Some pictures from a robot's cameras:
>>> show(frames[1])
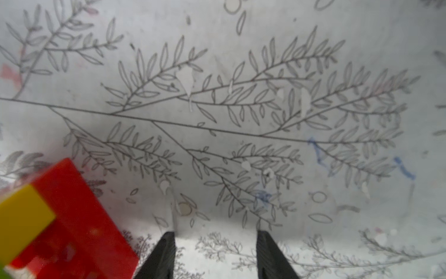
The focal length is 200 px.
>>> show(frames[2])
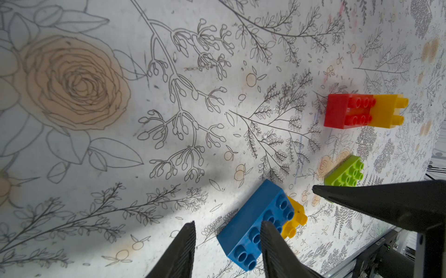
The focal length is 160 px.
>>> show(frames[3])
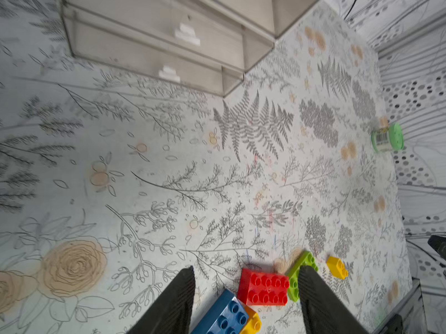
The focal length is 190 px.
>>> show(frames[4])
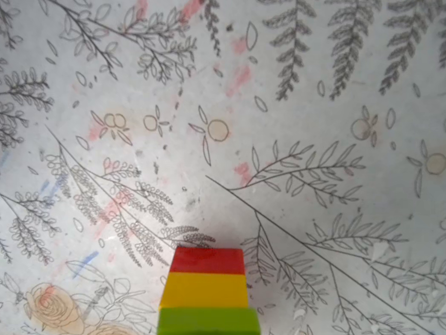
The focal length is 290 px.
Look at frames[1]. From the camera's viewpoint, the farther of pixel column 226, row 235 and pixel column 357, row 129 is pixel column 226, row 235.
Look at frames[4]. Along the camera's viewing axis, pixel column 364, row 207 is 12.6cm out.
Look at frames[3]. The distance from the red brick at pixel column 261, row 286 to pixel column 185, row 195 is 13.4cm.
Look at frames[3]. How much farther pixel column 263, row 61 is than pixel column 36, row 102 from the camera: 13.6cm.
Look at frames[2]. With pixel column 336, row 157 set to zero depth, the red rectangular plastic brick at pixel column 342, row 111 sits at -4.4cm.
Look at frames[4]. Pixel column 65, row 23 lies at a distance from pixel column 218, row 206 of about 8.9cm.
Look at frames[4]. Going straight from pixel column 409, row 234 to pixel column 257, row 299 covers 7.3cm.
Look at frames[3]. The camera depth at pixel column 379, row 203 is 45.2cm.
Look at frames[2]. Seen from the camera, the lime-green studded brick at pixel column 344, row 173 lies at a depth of 19.4cm.
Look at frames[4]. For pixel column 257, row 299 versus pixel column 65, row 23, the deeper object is pixel column 257, row 299.
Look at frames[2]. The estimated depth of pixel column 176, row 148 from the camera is 9.9cm.
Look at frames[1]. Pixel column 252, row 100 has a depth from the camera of 7.7cm.
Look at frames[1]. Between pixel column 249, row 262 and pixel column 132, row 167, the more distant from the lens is pixel column 249, row 262.
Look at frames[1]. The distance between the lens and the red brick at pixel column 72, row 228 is 8.3cm.
